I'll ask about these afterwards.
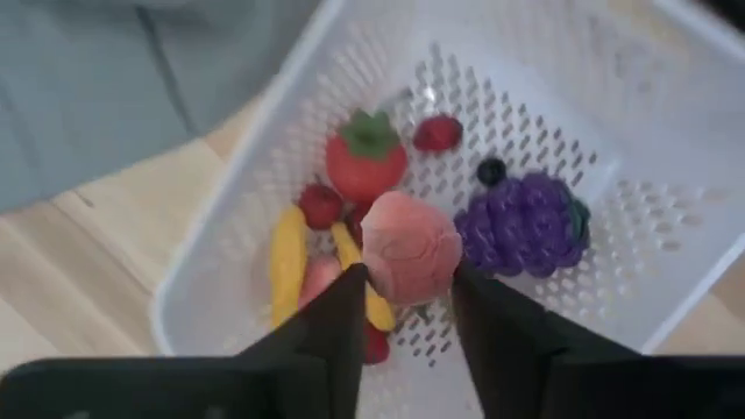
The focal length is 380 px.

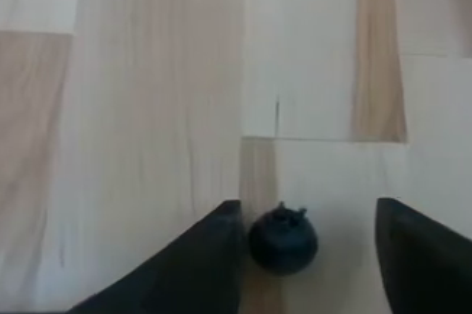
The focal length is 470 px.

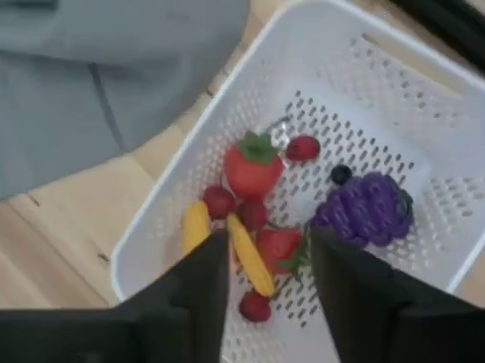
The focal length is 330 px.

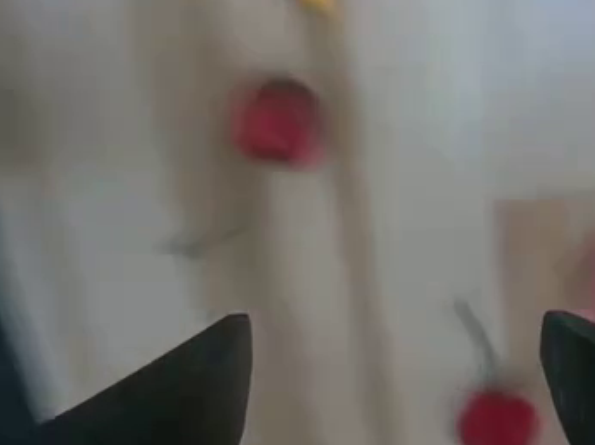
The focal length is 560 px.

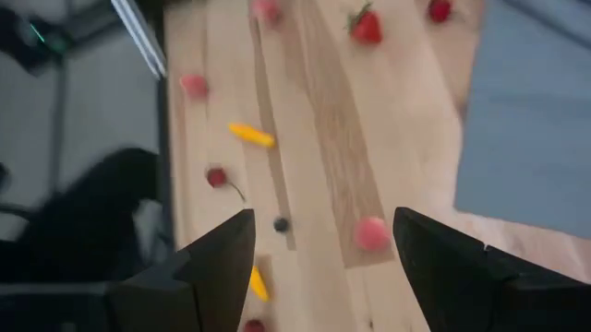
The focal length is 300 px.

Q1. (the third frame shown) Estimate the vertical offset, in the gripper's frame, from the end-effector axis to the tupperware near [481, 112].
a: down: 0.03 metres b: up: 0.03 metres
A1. b

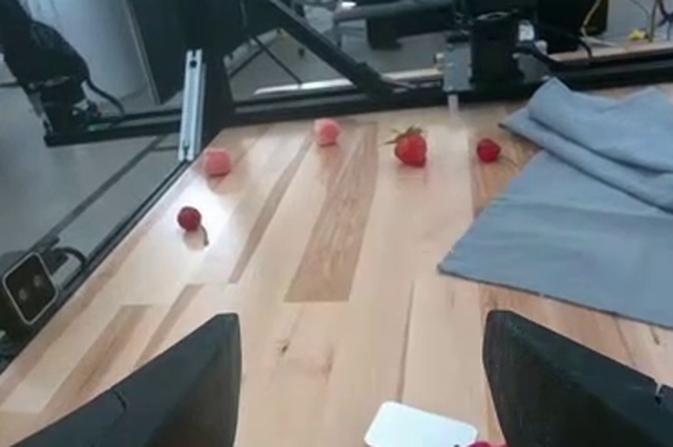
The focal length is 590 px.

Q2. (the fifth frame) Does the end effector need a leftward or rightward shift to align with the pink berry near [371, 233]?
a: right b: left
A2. a

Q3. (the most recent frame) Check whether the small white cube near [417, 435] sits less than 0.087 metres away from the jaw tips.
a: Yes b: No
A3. b

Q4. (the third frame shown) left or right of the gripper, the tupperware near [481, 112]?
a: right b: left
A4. a

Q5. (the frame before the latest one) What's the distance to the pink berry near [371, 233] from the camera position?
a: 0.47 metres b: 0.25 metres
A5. b

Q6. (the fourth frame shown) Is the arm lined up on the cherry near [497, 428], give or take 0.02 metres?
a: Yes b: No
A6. b

